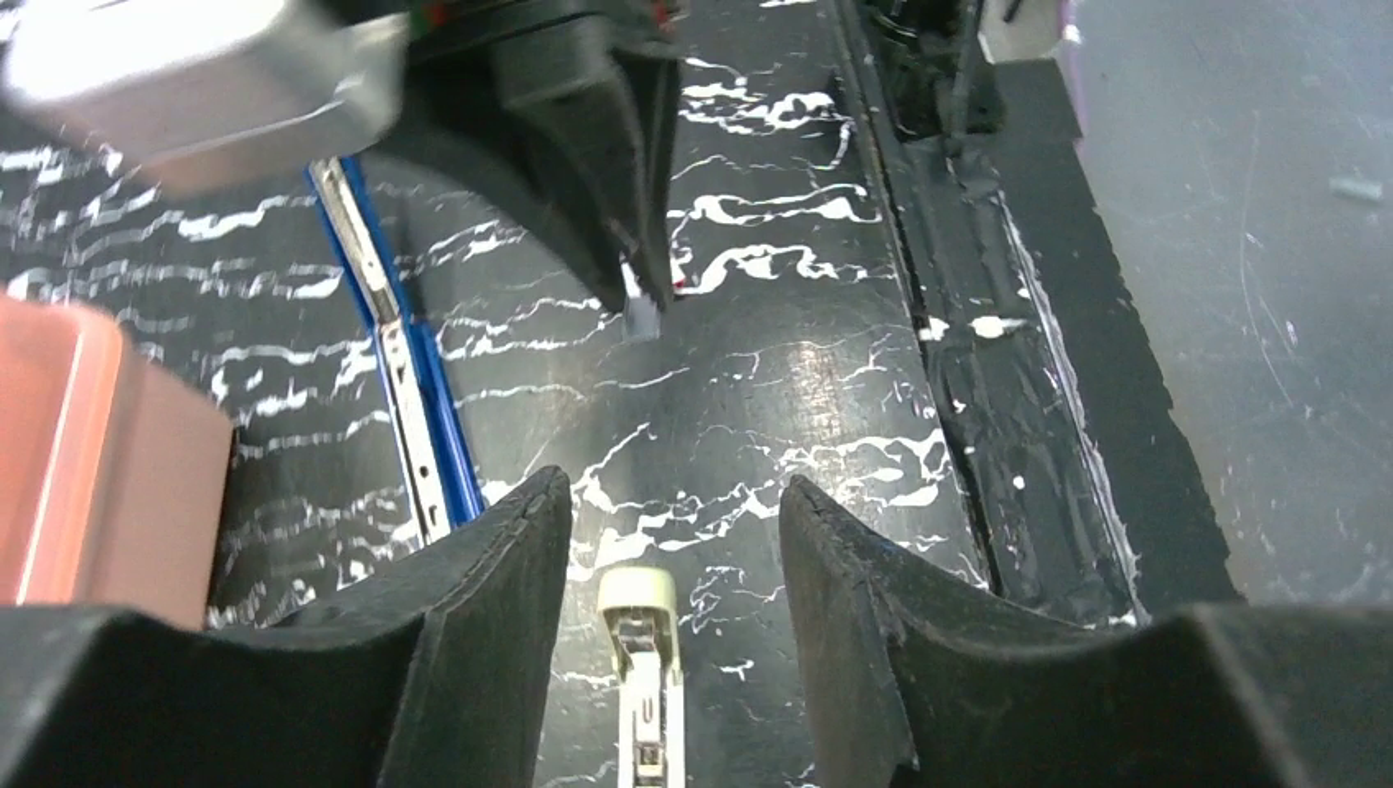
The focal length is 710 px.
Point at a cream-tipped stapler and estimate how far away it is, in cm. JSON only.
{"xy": [644, 657], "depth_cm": 29.6}
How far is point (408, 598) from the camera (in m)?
0.081
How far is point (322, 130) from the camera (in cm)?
10.5
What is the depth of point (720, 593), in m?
0.361
